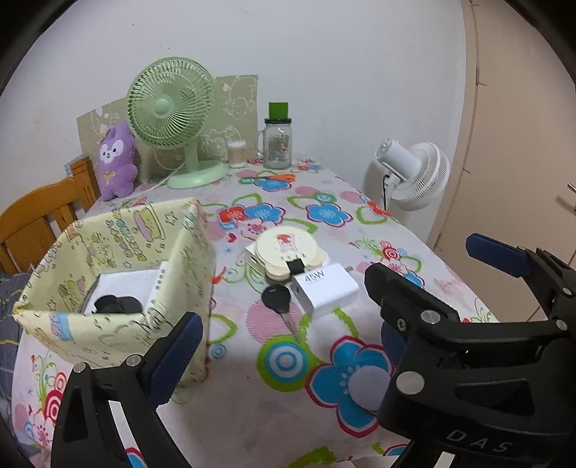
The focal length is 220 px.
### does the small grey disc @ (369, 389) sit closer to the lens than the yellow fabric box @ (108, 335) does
No.

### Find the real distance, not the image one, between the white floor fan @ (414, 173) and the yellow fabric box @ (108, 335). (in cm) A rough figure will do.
85

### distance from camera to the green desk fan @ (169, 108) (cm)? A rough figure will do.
32

